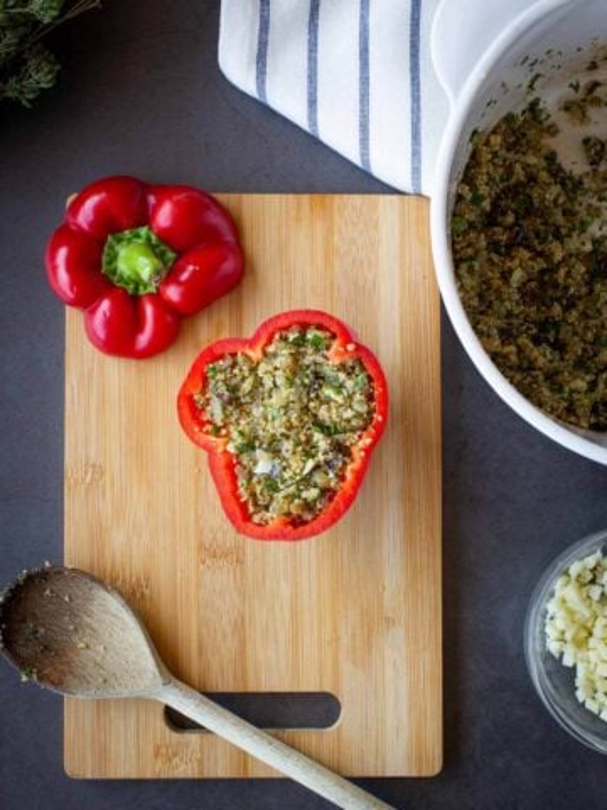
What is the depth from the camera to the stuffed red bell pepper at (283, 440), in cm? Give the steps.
Opposite edges: (283, 313), (282, 541)
Real size across the line of sight ≈ 10.2 cm
Size in the image = √((283 - 282)² + (541 - 313)²) = 228 px
Focal length ≈ 840 px
Depth = focal length · real size / size in the image = 840 · 10.2 / 228 = 37.6 cm
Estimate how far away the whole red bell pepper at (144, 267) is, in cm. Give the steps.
Opposite edges: (45, 265), (244, 265)
Real size across the line of sight ≈ 9.5 cm
Size in the image = 244 - 45 = 199 px
Depth = focal length · real size / size in the image = 840 · 9.5 / 199 = 40.1 cm
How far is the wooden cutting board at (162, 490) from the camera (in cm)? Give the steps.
Opposite edges: (253, 193), (253, 777)
Real size across the line of sight ≈ 28.7 cm
Size in the image = 777 - 193 = 584 px
Depth = focal length · real size / size in the image = 840 · 28.7 / 584 = 41.3 cm
